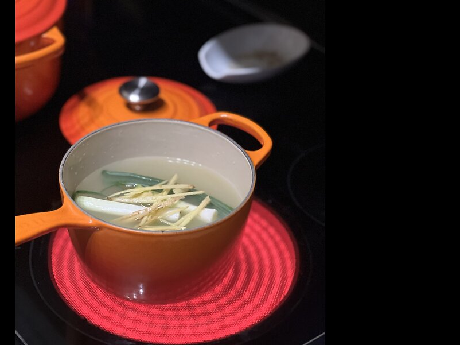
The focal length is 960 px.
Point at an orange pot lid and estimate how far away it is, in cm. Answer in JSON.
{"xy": [118, 110], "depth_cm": 111.5}
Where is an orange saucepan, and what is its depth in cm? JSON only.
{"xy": [149, 248], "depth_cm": 79.1}
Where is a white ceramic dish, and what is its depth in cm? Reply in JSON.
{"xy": [253, 52], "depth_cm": 125.2}
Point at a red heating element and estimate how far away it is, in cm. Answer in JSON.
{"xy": [197, 313], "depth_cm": 87.4}
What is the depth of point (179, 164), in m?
0.932
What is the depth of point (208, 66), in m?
1.208
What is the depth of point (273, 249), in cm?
94.4
